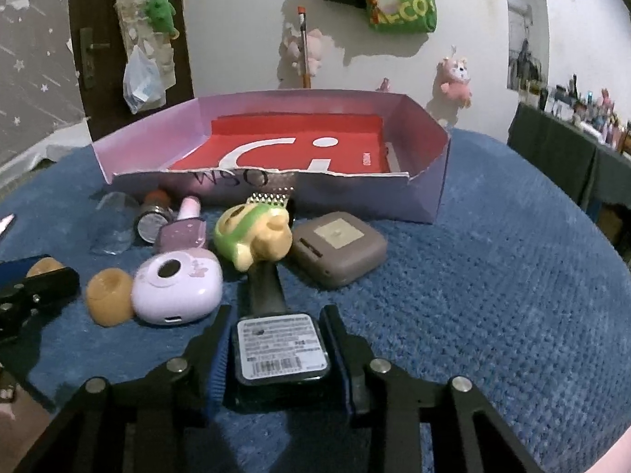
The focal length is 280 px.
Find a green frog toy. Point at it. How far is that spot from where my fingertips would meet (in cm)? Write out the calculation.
Where the fingertips would meet: pixel (279, 319), depth ≈ 12.9 cm
Green frog toy: pixel (251, 236), depth ≈ 15.0 cm
Ahead = object depth - fingertip depth = 15.0 - 12.9 = 2.1 cm
Right of the fingertips ≈ -1.5 cm
Down from the fingertips ≈ -4.0 cm
Total distance = sqrt(ahead^2 + right^2 + down^2) = sqrt(2.1^2 + (-1.5)^2 + (-4.0)^2) = 4.8 cm
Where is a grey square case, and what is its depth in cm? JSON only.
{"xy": [338, 247], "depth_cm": 15.0}
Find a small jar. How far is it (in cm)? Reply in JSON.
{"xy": [153, 217], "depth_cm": 18.7}
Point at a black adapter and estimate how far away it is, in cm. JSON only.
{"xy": [283, 350], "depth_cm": 9.1}
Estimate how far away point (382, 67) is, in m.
1.108
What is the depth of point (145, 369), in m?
0.116
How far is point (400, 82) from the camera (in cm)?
112.9
